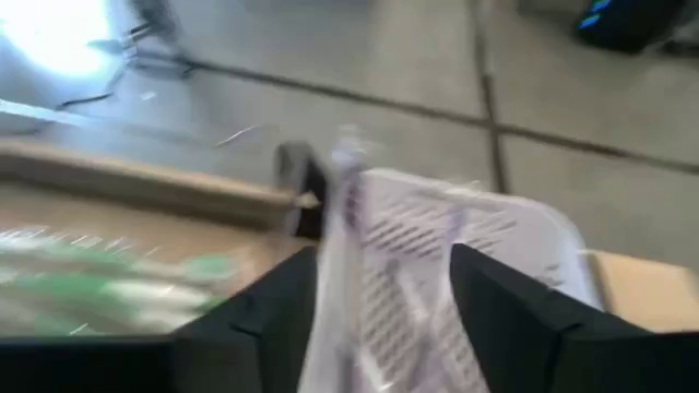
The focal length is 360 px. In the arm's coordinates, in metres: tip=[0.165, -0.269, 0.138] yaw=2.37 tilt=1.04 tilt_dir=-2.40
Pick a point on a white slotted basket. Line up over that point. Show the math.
White slotted basket: pixel (516, 229)
Where the gripper would land: (352, 363)
Error right in the picture: about 0.091 m
Error up in the picture: about 0.062 m
Picture right, in the arm's axes = (cos(yaw), sin(yaw)) = (cos(2.37), sin(2.37)) = (-0.717, 0.697)
Picture up, in the arm's axes = (-sin(yaw), cos(yaw)) = (-0.697, -0.717)
Move = error right * picture right + error up * picture up = 0.091 * (-0.717, 0.697) + 0.062 * (-0.697, -0.717) = (-0.108, 0.019) m
New position = tip + move = (0.165, -0.269) + (-0.108, 0.019) = (0.057, -0.250) m
Distance to move = sqrt((-0.108)^2 + 0.019^2) = 0.110 m
Lined up already (within 0.02 m)? 0.110 >= 0.02, so no
